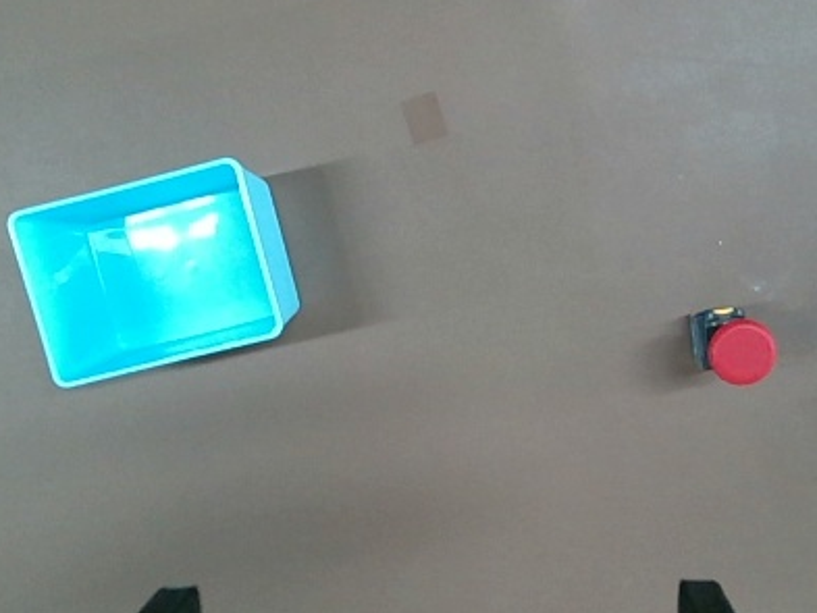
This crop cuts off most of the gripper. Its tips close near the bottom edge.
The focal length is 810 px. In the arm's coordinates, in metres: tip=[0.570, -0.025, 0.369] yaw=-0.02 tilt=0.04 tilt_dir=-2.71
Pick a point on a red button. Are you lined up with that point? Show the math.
Red button: pixel (745, 341)
Spot straight below the gripper: (501, 331)
Error right in the image ≈ 0.142 m
Error up in the image ≈ 0.003 m
Image right, in the arm's axes = (cos(yaw), sin(yaw)) = (cos(-0.02), sin(-0.02)) = (1.000, -0.020)
Image up, in the arm's axes = (-sin(yaw), cos(yaw)) = (0.020, 1.000)
Move = error right × image right + error up × image up = 0.142 × (1.000, -0.020) + 0.003 × (0.020, 1.000) = (0.142, 0.000) m
Target = tip + move = (0.570, -0.025) + (0.142, 0.000) = (0.712, -0.025) m
Length of the move = √(0.142² + 0.000²) = 0.142 m
Lined up (within 0.02 m)? 0.142 ≥ 0.02, so no
